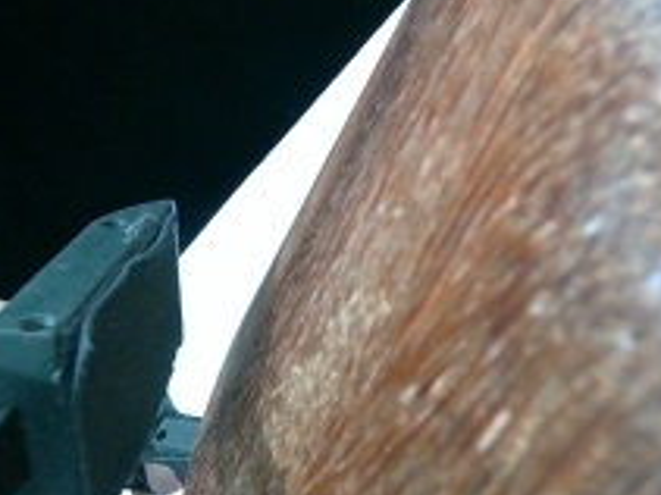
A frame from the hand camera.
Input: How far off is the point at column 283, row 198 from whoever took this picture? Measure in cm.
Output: Around 51.4 cm.
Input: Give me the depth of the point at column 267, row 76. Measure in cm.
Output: Around 137.0 cm.
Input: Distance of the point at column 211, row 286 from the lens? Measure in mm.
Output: Around 503 mm.
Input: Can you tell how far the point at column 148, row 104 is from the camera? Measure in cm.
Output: Around 123.2 cm.
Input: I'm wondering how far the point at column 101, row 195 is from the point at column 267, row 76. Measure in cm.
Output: Around 40.4 cm.
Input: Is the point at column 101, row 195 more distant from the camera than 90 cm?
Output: Yes.
